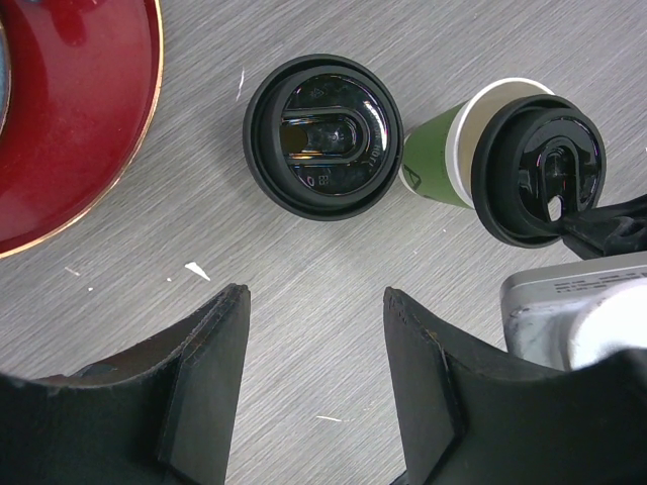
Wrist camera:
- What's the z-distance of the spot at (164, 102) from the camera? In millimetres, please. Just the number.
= 290
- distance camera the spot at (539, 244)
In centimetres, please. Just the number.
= 23.5
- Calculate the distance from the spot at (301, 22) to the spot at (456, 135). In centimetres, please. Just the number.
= 16.2
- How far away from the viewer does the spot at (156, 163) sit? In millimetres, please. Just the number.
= 294
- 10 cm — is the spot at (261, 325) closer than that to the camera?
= no
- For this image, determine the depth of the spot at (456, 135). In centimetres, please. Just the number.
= 23.7
